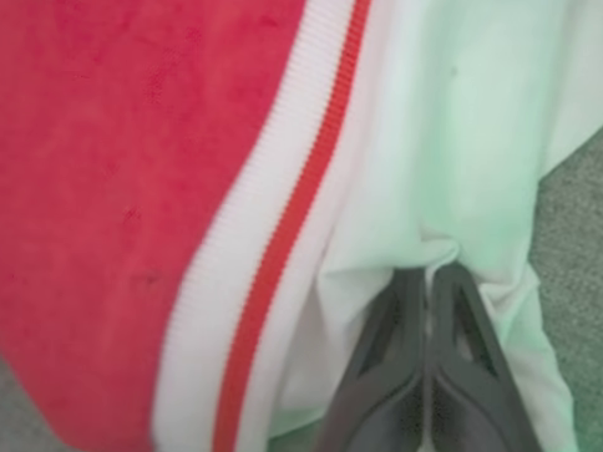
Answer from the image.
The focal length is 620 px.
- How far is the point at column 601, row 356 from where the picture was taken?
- The depth is 82 mm.
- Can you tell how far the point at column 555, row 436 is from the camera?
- Roughly 85 mm.
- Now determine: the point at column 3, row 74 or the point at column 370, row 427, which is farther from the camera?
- The more distant is the point at column 3, row 74.
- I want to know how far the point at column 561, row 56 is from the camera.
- It's roughly 81 mm from the lens.
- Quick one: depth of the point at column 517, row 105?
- It's roughly 79 mm from the lens.
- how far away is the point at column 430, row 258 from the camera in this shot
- Roughly 82 mm.
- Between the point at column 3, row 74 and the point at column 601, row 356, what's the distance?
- Around 109 mm.
